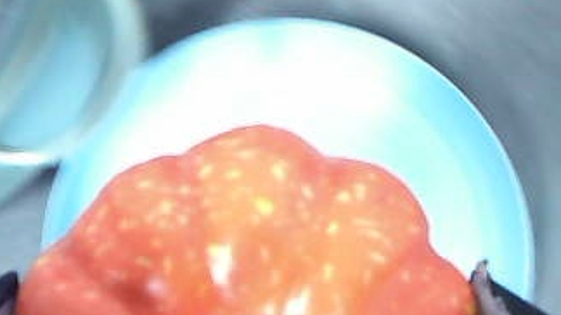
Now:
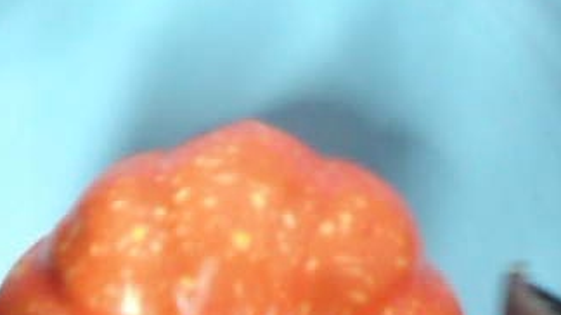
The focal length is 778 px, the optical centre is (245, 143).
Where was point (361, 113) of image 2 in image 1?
hidden
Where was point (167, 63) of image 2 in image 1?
hidden
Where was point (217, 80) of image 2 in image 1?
hidden
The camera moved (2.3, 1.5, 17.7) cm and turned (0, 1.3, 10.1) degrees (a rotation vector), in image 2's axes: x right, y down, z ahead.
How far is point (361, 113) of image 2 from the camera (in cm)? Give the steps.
Same point in image 1: hidden, so can't triangulate
Depth by eye ≈ 17.0 cm
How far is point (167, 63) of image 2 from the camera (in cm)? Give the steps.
Same point in image 1: hidden, so can't triangulate
Depth by eye ≈ 17.3 cm
